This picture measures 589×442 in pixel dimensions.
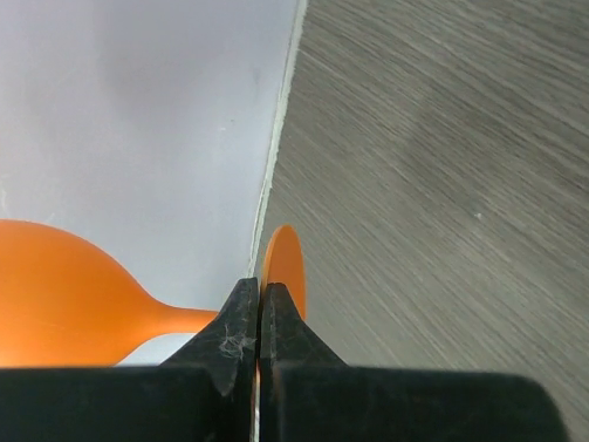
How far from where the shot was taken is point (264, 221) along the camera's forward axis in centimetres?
36.2

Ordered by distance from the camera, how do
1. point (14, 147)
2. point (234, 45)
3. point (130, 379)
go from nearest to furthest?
point (130, 379) < point (14, 147) < point (234, 45)

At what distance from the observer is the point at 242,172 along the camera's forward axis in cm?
40.7

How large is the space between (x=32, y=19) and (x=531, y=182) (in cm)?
25.3

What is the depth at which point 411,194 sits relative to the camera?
235 mm

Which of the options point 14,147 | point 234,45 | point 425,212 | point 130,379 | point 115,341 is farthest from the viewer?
point 234,45

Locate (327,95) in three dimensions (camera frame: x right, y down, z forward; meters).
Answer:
(0.018, -0.071, 0.265)

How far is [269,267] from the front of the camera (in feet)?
0.500

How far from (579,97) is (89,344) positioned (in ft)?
0.646

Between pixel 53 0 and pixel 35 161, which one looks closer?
pixel 53 0

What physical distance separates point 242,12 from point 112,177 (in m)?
0.146

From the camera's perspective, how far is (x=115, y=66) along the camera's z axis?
278 millimetres

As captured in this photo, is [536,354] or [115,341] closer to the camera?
[115,341]

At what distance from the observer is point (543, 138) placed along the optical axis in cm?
17.7

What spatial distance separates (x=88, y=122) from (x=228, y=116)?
10.7 cm

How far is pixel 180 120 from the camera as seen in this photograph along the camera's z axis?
332 millimetres

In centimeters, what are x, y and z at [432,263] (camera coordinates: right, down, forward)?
(6.9, 2.2, 23.6)

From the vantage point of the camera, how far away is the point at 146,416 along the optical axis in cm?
3.1

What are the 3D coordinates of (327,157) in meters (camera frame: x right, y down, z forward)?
(0.019, -0.038, 0.281)

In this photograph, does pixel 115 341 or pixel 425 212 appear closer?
pixel 115 341

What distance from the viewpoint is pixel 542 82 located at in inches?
6.78

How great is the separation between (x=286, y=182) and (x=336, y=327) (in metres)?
0.108

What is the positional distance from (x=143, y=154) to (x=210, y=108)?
2.36 inches
